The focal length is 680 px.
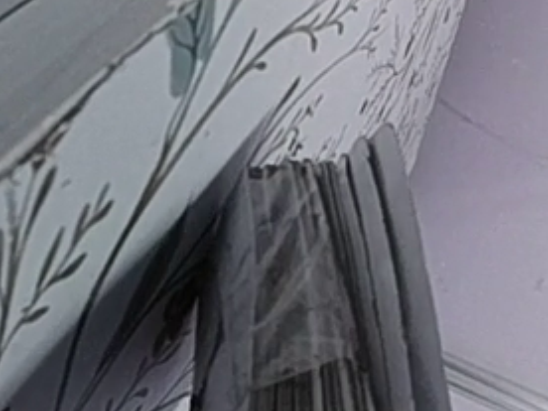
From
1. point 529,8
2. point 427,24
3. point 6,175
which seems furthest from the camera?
point 529,8

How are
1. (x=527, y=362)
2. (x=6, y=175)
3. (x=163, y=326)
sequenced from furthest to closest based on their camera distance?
(x=527, y=362), (x=163, y=326), (x=6, y=175)

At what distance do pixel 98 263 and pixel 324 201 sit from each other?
4.2cm

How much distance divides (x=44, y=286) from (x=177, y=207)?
0.033 m

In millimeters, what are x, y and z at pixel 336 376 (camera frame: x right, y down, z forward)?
(8, 21, 83)

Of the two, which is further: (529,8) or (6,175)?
(529,8)

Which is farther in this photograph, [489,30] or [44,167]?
[489,30]

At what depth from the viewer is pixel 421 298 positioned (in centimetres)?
10.1

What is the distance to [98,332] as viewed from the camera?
93mm

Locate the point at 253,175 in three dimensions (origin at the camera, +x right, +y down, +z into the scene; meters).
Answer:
(-0.004, -0.005, 0.118)

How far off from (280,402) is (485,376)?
0.809 metres

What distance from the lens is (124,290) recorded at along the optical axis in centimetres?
9.5

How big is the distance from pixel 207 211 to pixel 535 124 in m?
0.521

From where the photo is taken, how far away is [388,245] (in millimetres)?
106

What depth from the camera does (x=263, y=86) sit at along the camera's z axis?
11.7 centimetres

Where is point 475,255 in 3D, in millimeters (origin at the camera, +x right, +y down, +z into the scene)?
(216, 52, 703)

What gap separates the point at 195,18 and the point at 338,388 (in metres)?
0.049

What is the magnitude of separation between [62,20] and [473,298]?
734 millimetres

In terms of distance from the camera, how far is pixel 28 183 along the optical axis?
0.062 m

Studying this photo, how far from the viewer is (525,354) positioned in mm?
770

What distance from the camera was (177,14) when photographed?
0.077m

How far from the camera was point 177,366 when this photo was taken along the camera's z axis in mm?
140

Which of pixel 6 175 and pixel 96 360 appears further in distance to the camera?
pixel 96 360
